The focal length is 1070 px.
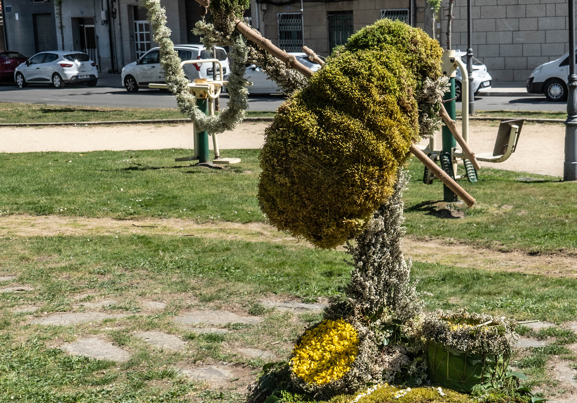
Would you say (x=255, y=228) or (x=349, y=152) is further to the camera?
(x=255, y=228)

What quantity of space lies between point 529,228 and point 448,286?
2724mm

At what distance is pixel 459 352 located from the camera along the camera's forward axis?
4.23m

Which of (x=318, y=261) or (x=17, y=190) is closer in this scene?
(x=318, y=261)

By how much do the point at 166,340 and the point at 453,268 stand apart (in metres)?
3.15

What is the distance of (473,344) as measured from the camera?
13.8 feet

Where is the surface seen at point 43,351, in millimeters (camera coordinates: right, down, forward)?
(-1488, 911, 6542)

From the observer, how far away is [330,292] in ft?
26.1

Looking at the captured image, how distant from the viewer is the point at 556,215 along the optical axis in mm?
11341

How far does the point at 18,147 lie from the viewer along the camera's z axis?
19330mm

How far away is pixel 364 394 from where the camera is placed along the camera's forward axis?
4113mm

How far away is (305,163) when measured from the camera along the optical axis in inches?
155

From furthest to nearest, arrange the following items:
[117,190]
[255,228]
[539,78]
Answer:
[539,78] → [117,190] → [255,228]

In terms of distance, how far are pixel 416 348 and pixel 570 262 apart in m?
5.20

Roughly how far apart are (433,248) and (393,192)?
5.96m

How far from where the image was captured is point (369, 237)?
432 cm

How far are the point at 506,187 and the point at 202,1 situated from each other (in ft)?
31.3

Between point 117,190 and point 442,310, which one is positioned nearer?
point 442,310

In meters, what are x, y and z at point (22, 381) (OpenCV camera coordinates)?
(-1.48, 1.00, 5.98)

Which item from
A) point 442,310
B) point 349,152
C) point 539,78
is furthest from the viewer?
point 539,78

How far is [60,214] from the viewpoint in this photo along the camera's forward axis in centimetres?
1194

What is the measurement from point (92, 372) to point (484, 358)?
8.87 ft

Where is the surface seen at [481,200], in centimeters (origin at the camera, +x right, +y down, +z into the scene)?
(226, -1, 1246)
